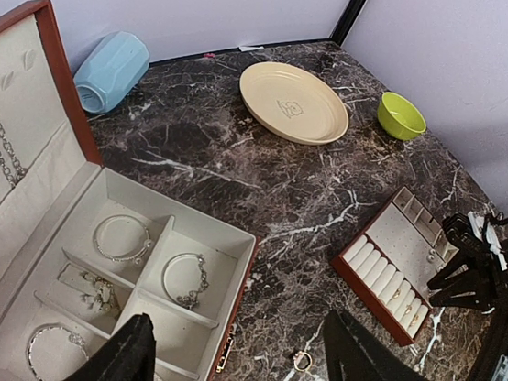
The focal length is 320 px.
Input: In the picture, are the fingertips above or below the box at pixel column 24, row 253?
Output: below
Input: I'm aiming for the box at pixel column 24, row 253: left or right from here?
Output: left
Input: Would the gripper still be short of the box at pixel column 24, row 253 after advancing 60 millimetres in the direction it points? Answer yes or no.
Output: yes
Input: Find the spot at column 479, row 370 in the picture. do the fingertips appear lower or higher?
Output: higher
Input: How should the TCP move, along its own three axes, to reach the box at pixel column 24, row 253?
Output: left: 180 millimetres, down: 72 millimetres and forward: 105 millimetres
